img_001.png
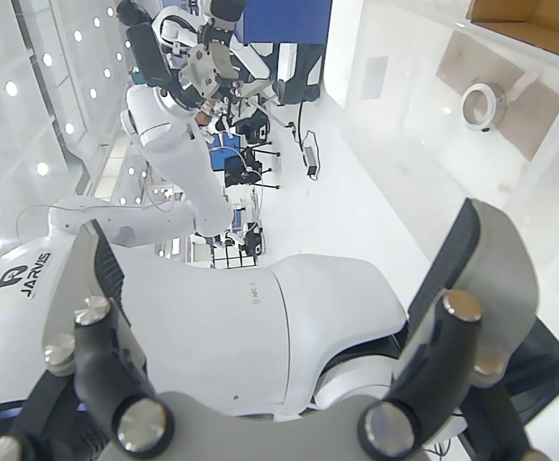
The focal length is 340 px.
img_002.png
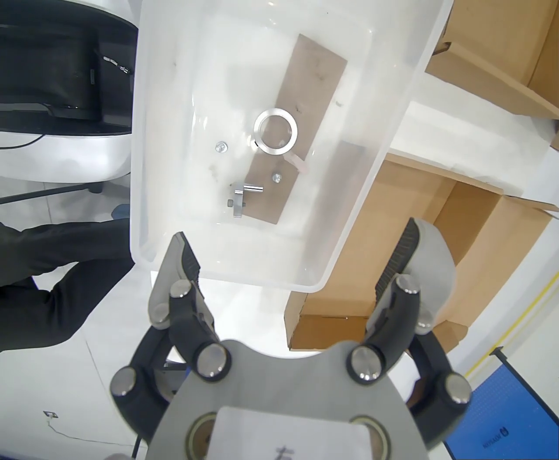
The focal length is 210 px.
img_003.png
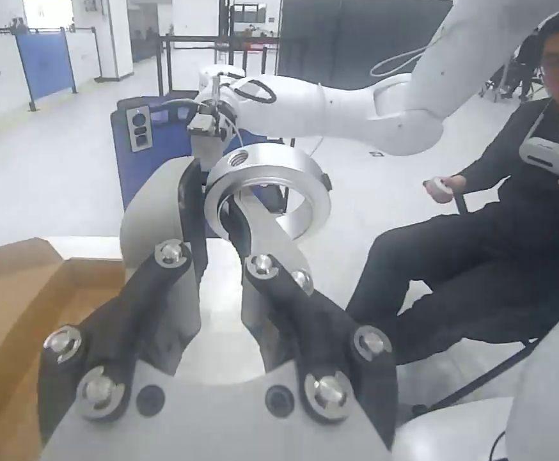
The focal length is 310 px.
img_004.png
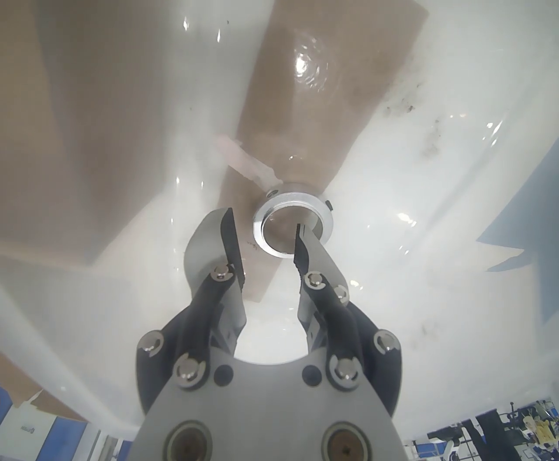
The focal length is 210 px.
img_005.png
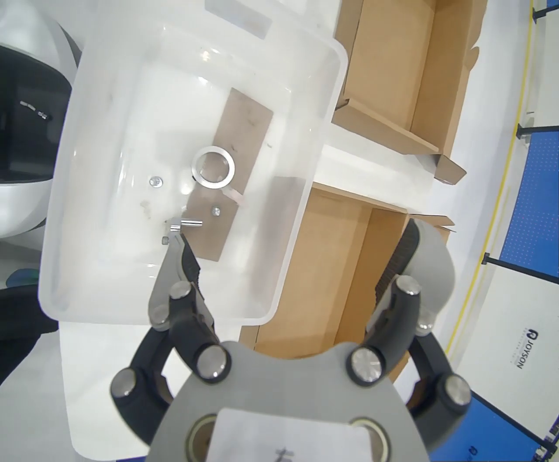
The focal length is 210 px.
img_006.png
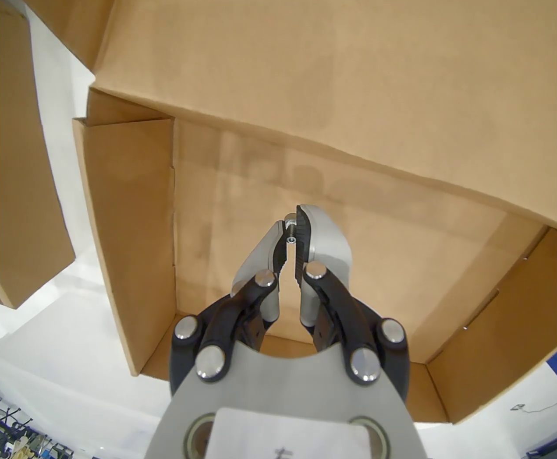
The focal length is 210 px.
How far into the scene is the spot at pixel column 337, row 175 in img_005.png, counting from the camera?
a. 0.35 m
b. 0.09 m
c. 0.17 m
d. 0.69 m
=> a.
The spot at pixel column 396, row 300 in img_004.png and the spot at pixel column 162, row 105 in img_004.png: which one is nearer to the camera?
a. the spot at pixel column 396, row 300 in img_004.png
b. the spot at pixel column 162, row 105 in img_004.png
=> b.
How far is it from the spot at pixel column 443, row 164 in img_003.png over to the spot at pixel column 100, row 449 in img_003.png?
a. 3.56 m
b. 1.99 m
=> a.
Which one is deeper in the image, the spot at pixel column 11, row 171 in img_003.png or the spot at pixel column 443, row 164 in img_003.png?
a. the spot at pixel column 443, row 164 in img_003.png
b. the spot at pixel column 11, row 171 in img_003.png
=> a.
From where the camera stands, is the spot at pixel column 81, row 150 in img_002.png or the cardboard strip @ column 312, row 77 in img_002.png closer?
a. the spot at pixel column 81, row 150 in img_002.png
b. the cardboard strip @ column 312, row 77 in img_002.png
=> b.
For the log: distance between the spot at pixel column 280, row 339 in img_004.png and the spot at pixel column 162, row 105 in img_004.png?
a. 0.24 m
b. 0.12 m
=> a.
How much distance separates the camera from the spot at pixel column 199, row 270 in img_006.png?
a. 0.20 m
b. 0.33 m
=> a.
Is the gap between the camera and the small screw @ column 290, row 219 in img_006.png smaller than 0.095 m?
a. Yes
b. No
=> b.
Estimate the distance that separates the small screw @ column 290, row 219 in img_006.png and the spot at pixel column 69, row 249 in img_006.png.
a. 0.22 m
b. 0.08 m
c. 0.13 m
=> a.
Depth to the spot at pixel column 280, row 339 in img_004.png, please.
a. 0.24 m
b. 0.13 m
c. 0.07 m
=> a.
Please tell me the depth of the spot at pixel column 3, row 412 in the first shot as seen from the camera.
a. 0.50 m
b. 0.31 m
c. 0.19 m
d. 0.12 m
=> b.
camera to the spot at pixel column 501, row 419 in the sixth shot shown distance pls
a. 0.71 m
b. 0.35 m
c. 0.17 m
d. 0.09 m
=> b.
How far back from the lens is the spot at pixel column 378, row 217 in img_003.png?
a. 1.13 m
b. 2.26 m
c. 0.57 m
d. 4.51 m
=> b.
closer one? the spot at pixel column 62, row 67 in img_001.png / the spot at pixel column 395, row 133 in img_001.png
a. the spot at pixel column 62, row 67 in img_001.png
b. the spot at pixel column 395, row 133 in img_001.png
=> b.
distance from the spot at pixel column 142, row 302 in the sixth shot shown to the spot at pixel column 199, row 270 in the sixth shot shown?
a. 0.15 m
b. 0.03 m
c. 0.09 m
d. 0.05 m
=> d.
